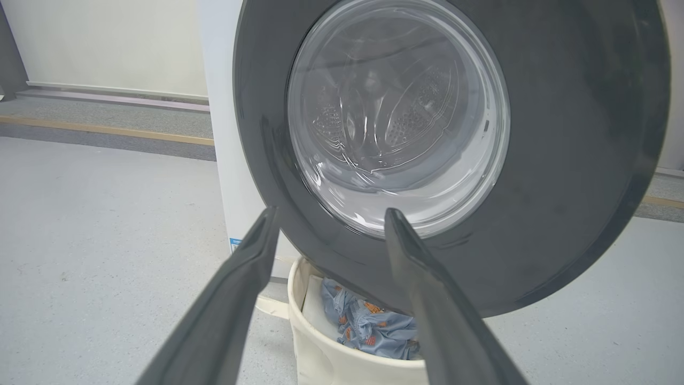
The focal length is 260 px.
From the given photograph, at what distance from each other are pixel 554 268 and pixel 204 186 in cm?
114.6

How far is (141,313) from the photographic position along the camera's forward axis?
23.98 inches

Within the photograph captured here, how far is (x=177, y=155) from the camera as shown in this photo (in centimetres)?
128.0

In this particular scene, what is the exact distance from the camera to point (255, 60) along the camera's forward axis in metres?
0.388

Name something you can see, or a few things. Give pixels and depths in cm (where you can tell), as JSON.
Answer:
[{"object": "clothes", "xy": [368, 329], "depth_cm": 43.1}, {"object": "door", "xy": [560, 161]}]

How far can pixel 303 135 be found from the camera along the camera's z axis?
488 millimetres

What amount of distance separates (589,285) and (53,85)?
8.865ft

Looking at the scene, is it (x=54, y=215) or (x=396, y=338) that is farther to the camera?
(x=54, y=215)

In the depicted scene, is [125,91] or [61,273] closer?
[61,273]

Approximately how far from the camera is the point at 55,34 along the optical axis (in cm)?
127.2

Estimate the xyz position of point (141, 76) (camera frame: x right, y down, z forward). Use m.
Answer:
(-1.071, -0.593, 1.373)

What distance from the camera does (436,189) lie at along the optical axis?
530 millimetres

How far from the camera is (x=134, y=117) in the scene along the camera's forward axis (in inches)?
51.73

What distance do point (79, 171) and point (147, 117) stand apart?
396mm

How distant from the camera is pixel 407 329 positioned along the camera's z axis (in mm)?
449

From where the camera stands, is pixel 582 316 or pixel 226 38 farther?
pixel 582 316

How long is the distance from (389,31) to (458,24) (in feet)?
0.326

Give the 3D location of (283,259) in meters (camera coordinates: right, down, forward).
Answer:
(-0.136, 0.173, 0.619)
